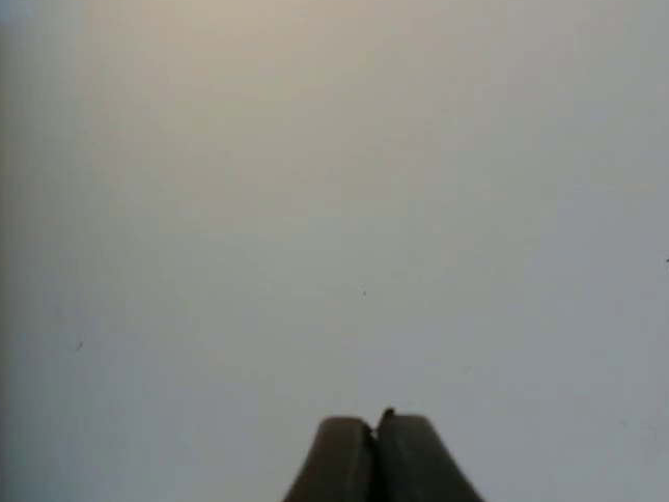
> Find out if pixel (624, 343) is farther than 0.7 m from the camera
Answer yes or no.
no
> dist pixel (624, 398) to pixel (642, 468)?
0.040 m
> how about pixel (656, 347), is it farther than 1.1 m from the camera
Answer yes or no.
no
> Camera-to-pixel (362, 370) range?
0.629 m
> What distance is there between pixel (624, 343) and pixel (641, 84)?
0.144 m
